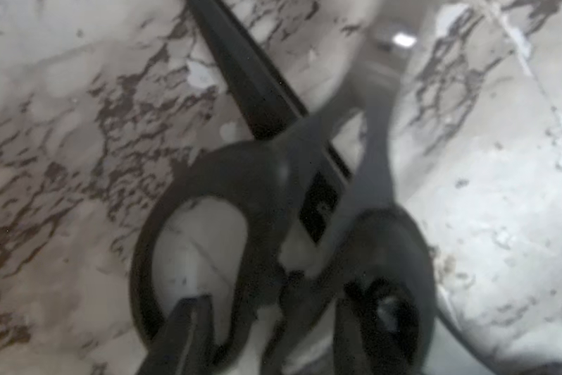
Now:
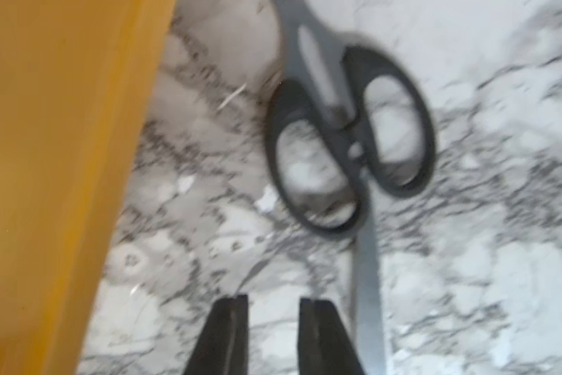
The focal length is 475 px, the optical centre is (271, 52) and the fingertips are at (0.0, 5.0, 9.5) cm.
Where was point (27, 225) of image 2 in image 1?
out of view
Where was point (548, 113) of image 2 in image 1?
[66, 14]
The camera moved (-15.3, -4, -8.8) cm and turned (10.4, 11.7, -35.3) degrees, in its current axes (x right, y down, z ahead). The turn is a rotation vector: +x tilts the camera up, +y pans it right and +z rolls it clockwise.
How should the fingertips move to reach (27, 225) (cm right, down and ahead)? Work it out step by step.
In image 1: out of view, so can't triangulate
Depth ≈ 14.1 cm
Right of the camera ≈ -7.3 cm
Down from the camera ≈ 4.8 cm
Offset = (right, down, depth) − fingertips = (-7.3, 4.8, 14.1) − (0.0, 5.0, 9.5) = (-7.3, -0.2, 4.6) cm
Is that point where the fingertips would close? no
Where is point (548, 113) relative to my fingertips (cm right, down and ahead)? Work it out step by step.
In image 1: (66, 14)
Lens distortion: small
With the camera's turn undone = (66, 14) rotated by (-10.4, -11.7, 35.3) degrees = (-8, -56)
Disparity in x = -8 − 548 = -556 px
Pixels from centre = -8 − 271 = -279 px
Depth = (focal length × move right − pixels from centre × move ahead) ÷ disparity = (475 × (-15.3) − (-279) × (-8.8)) ÷ (-556) = (-7267.5 − 2455.2) ÷ (-556) = -9722.7 ÷ (-556) = 17.5 cm
Right of the camera = (x − centre x) × depth ÷ focal length = (548 − 271) × 17.5 ÷ 475 = 10.2 cm
Down from the camera = (y − centre y) × depth ÷ focal length = (113 − 52) × 17.5 ÷ 475 = 2.2 cm
Offset = (right, down, depth) − fingertips = (10.2, 2.2, 17.5) − (0.0, 5.0, 9.5) = (10.2, -2.8, 8.0) cm
Is that point where the fingertips would close? no
